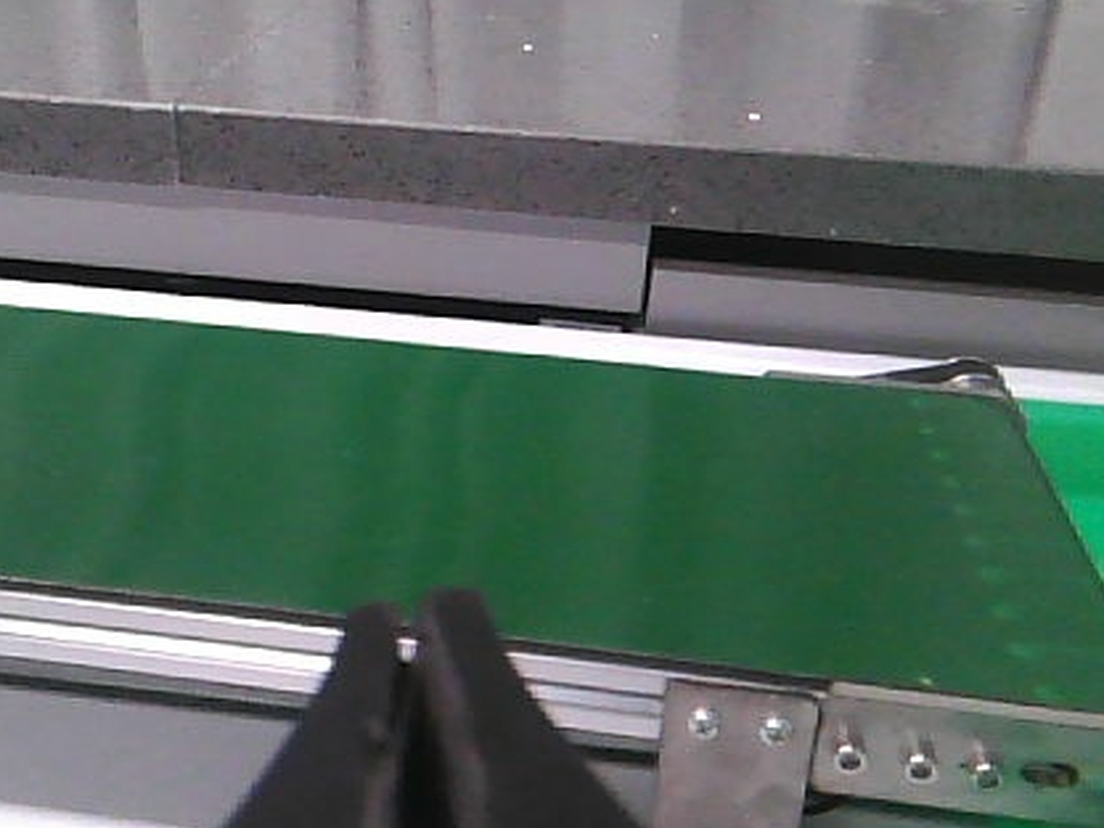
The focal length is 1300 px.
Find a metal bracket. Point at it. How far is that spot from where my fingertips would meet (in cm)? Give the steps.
Where the fingertips would meet: pixel (435, 699), depth ~ 11.7 cm
Metal bracket: pixel (737, 744), depth ~ 29.5 cm
Forward = object depth - fingertip depth = 29.5 - 11.7 = 17.8 cm
Right of the fingertips ~ 7.3 cm
Down from the fingertips ~ 5.9 cm
Total distance = sqrt(forward**2 + right**2 + down**2) = sqrt(17.8**2 + 7.3**2 + 5.9**2) = 20.1 cm
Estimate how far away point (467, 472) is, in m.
0.366
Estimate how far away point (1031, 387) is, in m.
0.574
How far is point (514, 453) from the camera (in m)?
0.377
